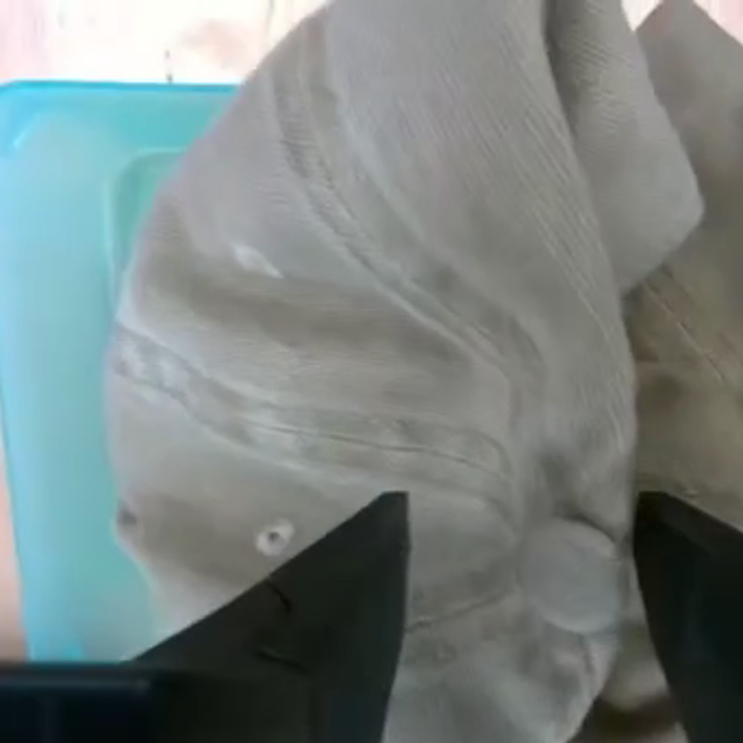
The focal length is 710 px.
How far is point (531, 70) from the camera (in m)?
0.098
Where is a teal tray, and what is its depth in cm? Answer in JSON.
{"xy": [42, 326], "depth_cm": 22.9}
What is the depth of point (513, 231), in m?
0.102
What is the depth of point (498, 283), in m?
0.105
